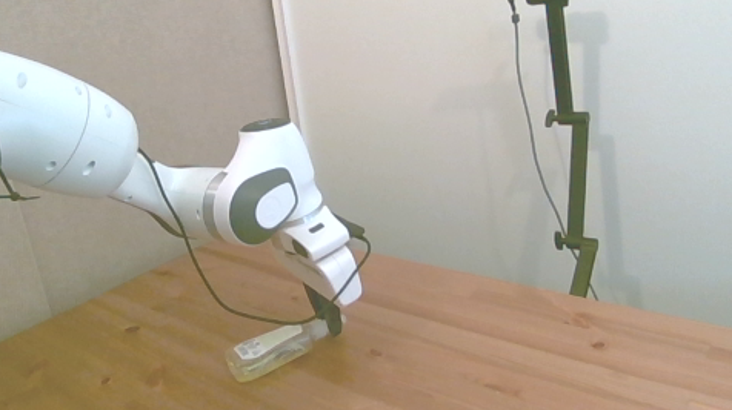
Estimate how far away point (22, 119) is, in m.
0.503
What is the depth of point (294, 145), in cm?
79.2
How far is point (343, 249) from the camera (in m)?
0.809
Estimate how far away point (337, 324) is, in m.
0.915
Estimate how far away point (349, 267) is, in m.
0.804
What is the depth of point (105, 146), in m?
0.561
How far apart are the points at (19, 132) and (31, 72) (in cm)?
5.4
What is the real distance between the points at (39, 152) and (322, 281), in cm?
42.4
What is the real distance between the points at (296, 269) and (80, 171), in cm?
41.8
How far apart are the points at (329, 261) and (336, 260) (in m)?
0.009
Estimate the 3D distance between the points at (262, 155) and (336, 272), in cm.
18.0
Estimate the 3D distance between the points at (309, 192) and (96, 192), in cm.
30.3
